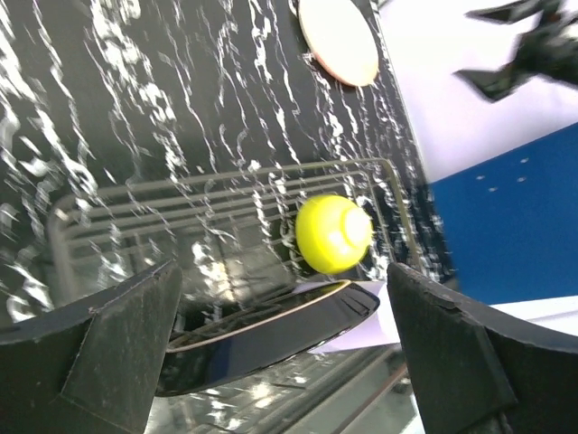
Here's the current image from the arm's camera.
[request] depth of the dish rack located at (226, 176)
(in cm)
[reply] 44.3 centimeters
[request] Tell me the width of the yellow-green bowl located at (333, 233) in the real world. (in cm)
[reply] 10.4 centimeters
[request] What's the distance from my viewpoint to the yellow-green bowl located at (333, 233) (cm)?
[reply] 44.0 centimeters
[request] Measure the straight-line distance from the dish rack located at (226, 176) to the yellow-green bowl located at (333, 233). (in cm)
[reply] 15.2 centimeters
